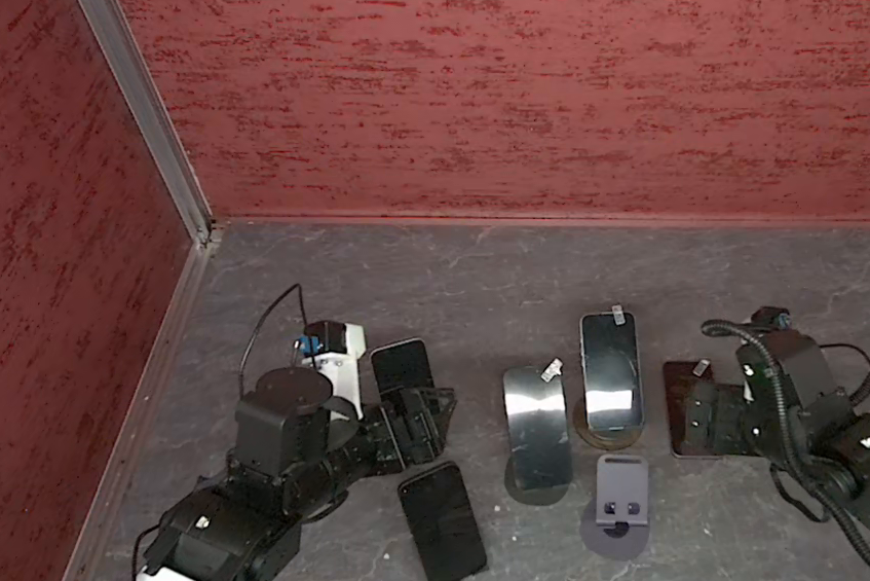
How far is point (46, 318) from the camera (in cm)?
87.3
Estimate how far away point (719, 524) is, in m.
0.915
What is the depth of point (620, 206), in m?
1.243
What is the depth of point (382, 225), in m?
1.235
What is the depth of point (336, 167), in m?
1.176
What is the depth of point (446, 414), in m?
0.712
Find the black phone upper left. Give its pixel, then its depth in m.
(394, 367), 0.912 m
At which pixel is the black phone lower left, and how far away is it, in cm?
(441, 500), 81.7 cm
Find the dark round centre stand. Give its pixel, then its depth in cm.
(540, 497), 92.4 cm
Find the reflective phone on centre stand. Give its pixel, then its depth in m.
(539, 470), 0.885 m
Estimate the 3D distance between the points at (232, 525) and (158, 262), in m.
0.750
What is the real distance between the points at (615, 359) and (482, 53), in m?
0.451
